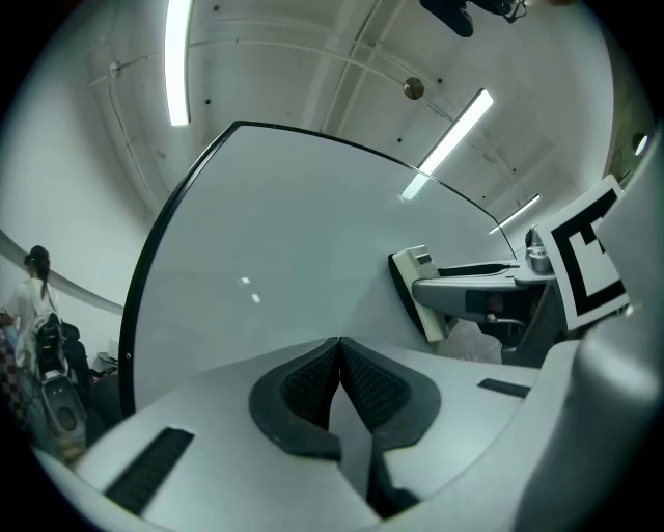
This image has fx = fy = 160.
Input: whiteboard visible? Return a boolean.
Output: true
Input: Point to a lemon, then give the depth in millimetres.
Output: not in the image
Input: closest to cam between the surface at [272, 325] and the surface at [300, 166]?
Output: surface at [272, 325]
